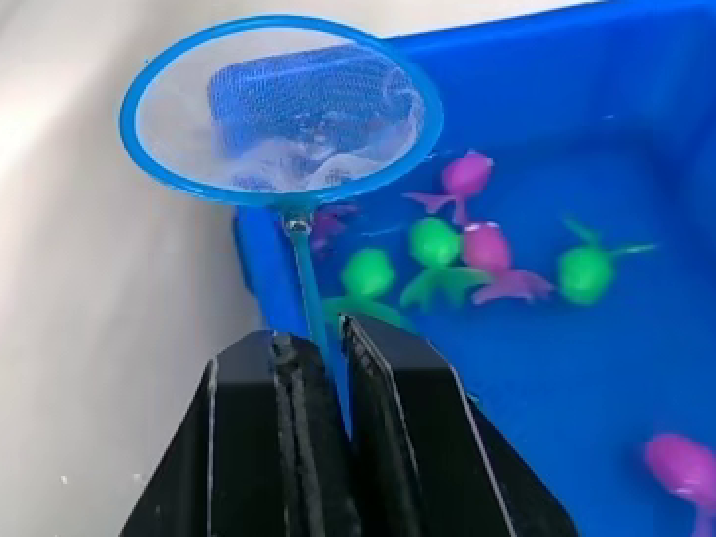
Going by depth from the camera, is the surface at column 359, row 36 the nearer one relative to the surface at column 143, row 133? (yes/no)
No.
Nearer to camera: the surface at column 415, row 265, or the surface at column 227, row 192?
The surface at column 227, row 192.
Does the surface at column 367, row 139 sit beyond the 300 millimetres mark from the camera? (yes/no)
No.
Where along the depth axis is the surface at column 93, row 447, counting from the camera? Roughly is fine. Say it as you would aloud.
Two hundred seventy-eight millimetres.
Distance from the surface at column 582, row 235 to the surface at column 415, row 265? Roughly is fine. Say it as you would aloud.
Sixty-seven millimetres.
